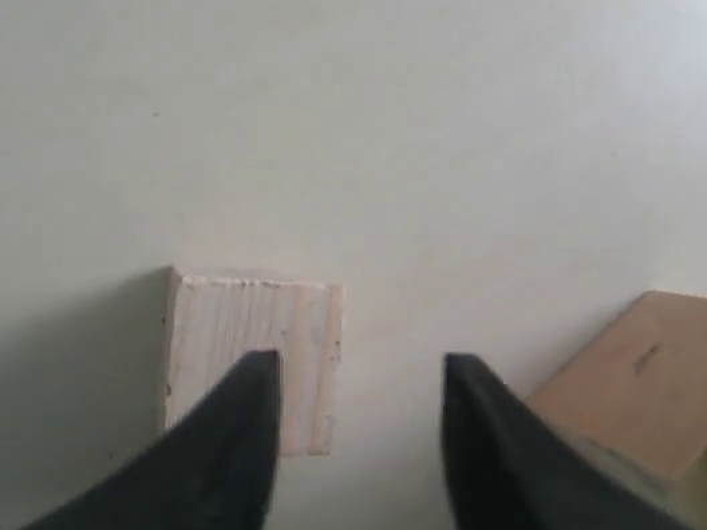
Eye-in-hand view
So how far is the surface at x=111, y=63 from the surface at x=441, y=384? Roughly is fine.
17cm
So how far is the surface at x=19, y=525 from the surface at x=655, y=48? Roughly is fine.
31cm
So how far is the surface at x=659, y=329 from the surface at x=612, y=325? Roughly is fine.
2cm
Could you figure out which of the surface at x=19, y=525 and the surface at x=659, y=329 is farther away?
The surface at x=659, y=329
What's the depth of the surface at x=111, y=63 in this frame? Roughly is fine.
22cm
